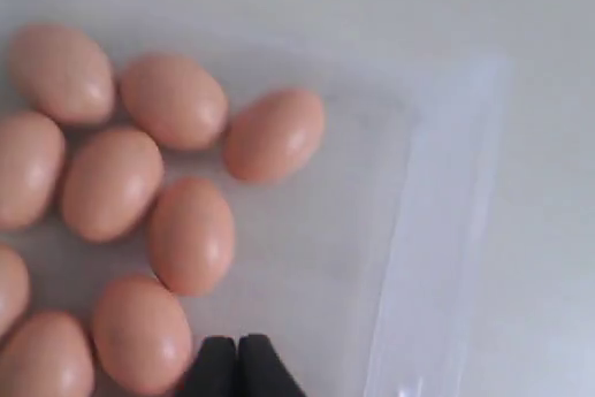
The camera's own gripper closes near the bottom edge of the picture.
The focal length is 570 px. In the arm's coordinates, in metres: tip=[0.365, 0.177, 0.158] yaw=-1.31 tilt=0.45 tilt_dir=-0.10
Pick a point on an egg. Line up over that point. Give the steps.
Egg: at (140, 335)
Spot straight below the gripper: (176, 315)
Gap right in the picture ≈ -0.014 m
Gap up in the picture ≈ -0.008 m
Picture right, in the arm's axes = (cos(yaw), sin(yaw)) = (cos(-1.31), sin(-1.31)) = (0.258, -0.966)
Picture up, in the arm's axes = (-sin(yaw), cos(yaw)) = (0.966, 0.258)
Move = gap right · picture right + gap up · picture up = -0.014 · (0.258, -0.966) + (-0.008) · (0.966, 0.258) = (-0.011, 0.011) m
Target = tip + move = (0.365, 0.177) + (-0.011, 0.011) = (0.354, 0.188) m
Distance to move = √((-0.011)² + 0.011²) = 0.016 m
Lined up before the move (within 0.02 m)? 0.016 < 0.02, so yes
